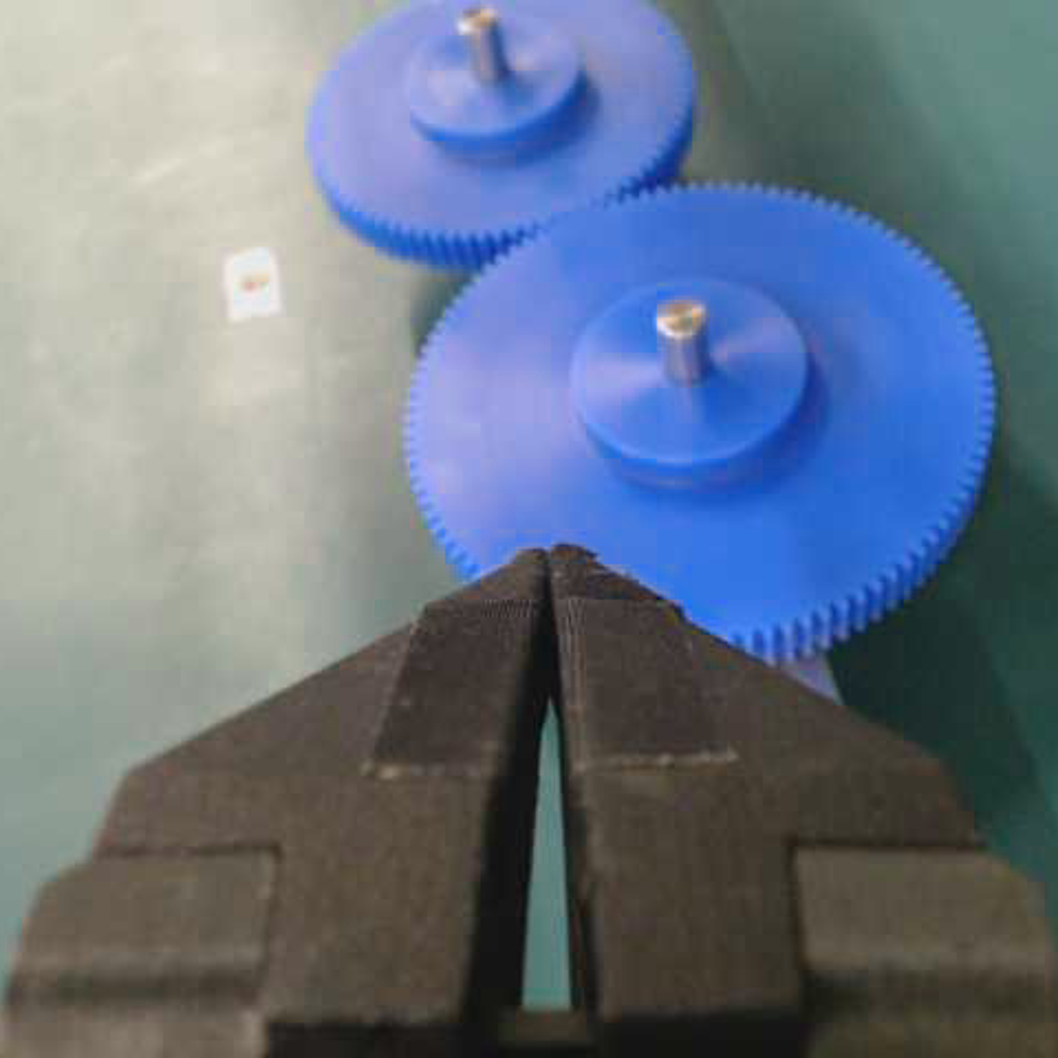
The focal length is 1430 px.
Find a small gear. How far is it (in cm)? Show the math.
Pixel: (466, 126)
Endpoints: (307, 134), (691, 134)
Size in pixels = 691 − 307 = 384 px
Real size ≈ 11.8 cm
Distance from the camera = focal length × real size ÷ size in pixels = 1430 × 11.8 ÷ 384 = 43.9 cm
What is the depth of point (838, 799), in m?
0.090
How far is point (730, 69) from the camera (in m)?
0.511
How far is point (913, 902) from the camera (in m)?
0.082
